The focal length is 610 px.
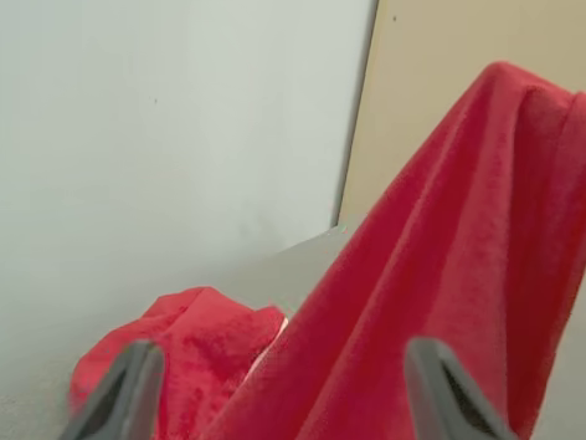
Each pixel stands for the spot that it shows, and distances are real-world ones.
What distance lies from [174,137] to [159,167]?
5.7 cm

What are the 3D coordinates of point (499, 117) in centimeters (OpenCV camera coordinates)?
(6.2, -3.0, 19.2)

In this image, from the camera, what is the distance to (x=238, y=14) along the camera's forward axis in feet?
3.760

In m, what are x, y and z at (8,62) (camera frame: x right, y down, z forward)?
(-0.330, -0.181, 0.717)

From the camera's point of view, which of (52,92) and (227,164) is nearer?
(52,92)

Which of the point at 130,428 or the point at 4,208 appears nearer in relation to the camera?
the point at 130,428

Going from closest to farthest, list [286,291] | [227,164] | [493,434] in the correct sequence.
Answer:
[493,434] < [286,291] < [227,164]

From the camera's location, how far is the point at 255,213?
1.397m

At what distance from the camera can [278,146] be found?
142.6 cm

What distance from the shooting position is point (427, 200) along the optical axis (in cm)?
18.3

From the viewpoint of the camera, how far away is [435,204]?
7.23 inches

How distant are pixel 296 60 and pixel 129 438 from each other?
1.369m

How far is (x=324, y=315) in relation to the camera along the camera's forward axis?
18.0cm

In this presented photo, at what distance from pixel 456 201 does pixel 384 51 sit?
1630 mm

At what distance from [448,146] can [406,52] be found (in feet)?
5.265

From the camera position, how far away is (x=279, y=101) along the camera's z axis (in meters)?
1.375

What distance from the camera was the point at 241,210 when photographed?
132.8 cm

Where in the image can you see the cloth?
(414, 323)
